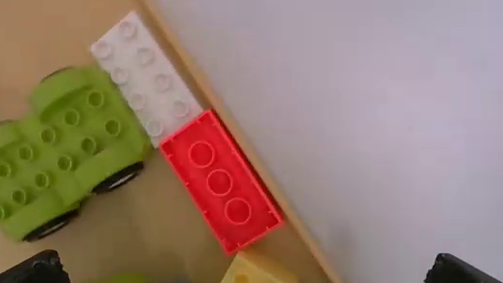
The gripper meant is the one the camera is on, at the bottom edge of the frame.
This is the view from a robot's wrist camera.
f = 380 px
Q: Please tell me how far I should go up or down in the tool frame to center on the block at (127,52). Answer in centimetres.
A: up by 2.8 cm
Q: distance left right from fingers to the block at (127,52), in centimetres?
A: left by 6.0 cm
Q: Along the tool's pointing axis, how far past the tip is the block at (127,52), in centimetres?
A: about 12.1 cm
